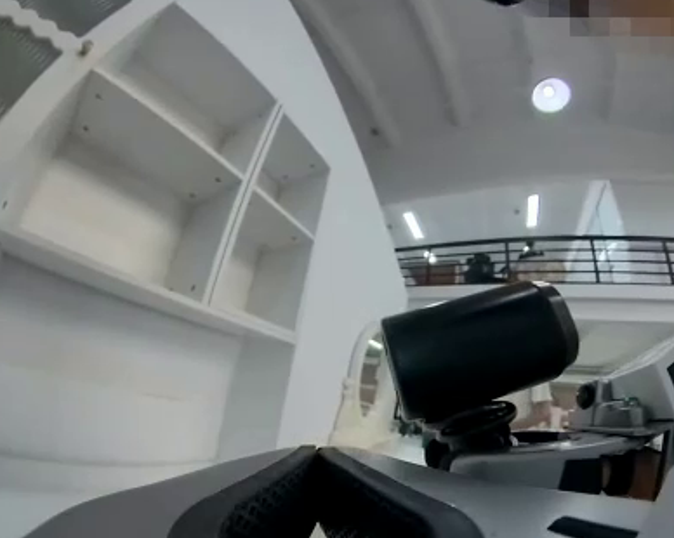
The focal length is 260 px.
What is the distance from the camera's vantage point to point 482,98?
4250mm

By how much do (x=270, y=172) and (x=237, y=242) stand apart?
0.32m

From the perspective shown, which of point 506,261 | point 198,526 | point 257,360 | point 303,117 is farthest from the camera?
point 506,261

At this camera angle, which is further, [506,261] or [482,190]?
[482,190]

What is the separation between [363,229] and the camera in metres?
1.76

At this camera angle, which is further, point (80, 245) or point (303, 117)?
point (303, 117)

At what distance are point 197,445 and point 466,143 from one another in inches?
233.21

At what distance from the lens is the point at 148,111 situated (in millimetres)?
415

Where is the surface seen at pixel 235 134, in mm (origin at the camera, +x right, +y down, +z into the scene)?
(-314, -445, 789)

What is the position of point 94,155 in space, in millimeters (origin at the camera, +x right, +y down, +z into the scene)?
(-573, -310, 482)

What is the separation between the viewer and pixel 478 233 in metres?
5.23

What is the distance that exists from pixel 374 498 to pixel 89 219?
2.430 feet

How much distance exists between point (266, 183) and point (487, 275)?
418.7 cm

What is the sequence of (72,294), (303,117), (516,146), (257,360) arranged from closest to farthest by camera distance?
(72,294), (257,360), (303,117), (516,146)

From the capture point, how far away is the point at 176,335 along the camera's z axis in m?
0.63

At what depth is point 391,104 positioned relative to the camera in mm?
4750

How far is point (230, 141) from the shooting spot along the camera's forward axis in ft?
2.57

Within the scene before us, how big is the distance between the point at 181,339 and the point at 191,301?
10.86 inches

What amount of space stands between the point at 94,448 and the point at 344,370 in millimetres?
1204

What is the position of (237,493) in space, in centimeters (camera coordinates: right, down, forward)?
(-2.9, 6.5, 5.6)

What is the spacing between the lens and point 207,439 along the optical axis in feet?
2.10

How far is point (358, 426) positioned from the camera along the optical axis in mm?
1360

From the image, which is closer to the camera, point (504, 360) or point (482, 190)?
point (504, 360)
